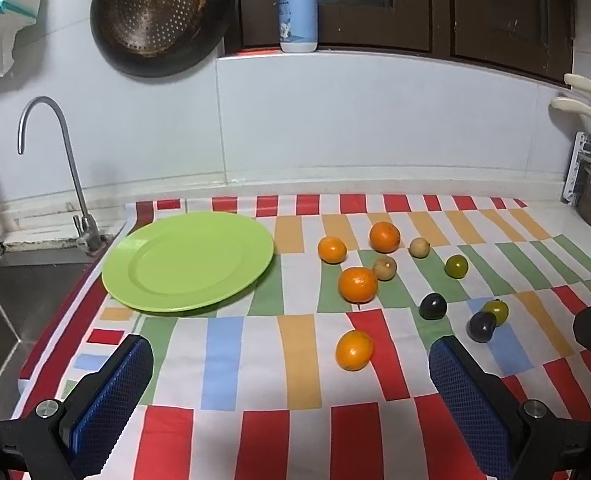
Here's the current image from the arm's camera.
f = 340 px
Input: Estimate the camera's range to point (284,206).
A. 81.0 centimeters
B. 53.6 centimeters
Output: B. 53.6 centimeters
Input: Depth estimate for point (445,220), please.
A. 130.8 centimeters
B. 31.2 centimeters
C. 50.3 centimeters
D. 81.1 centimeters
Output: C. 50.3 centimeters
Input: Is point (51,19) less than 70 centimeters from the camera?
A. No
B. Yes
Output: B. Yes
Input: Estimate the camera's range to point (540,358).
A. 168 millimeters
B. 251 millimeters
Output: B. 251 millimeters
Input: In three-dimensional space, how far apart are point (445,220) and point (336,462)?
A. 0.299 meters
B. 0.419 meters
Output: B. 0.419 meters
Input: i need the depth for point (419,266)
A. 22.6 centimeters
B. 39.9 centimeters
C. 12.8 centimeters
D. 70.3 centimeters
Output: B. 39.9 centimeters
